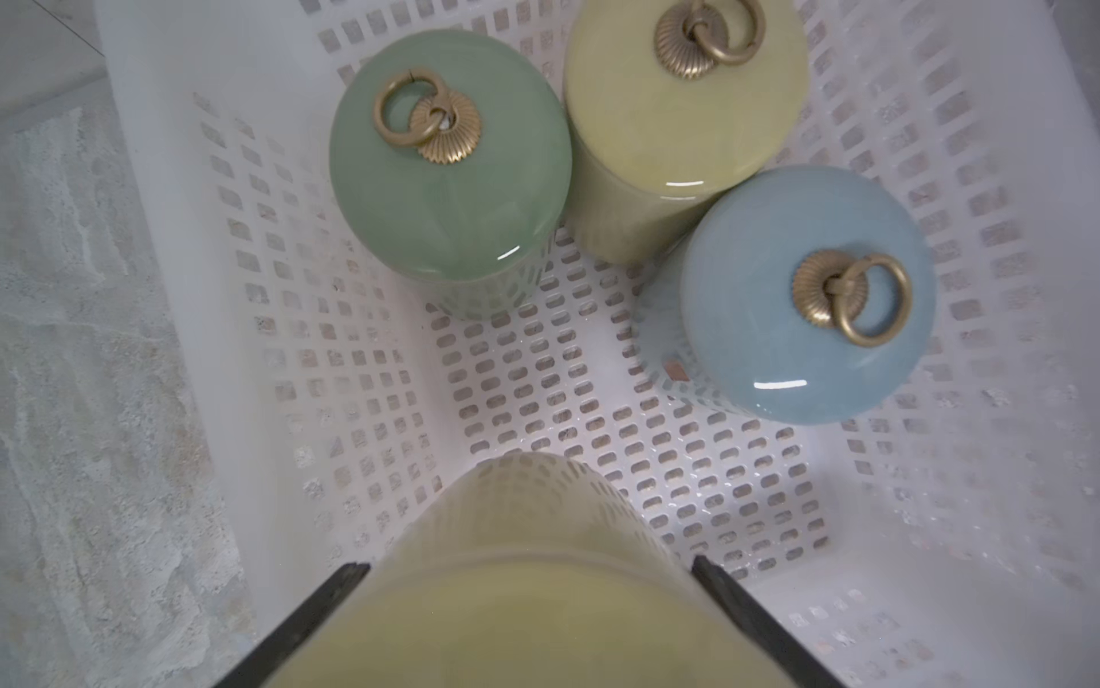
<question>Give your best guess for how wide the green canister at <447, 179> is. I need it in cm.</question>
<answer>Approximately 7.8 centimeters</answer>
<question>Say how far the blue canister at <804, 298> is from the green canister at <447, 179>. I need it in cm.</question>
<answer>Approximately 11.4 centimeters</answer>
